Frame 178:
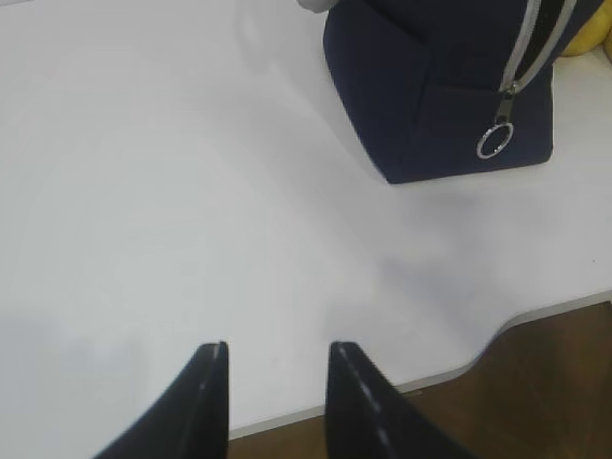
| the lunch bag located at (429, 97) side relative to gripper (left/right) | Right. |
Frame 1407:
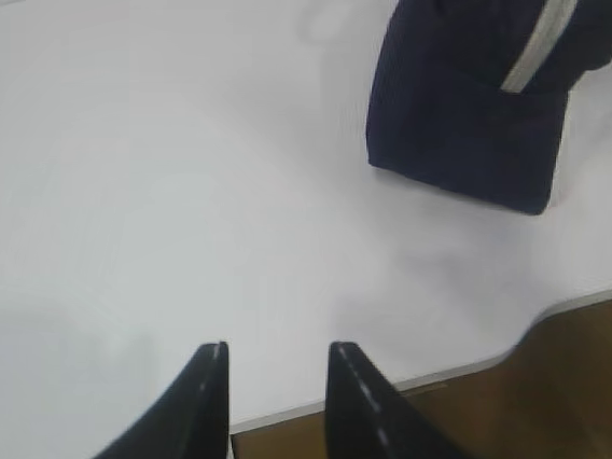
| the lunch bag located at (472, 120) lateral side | Right. |
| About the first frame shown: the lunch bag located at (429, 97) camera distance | 15.0 inches. |
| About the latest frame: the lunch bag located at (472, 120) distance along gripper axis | 11.5 inches. |
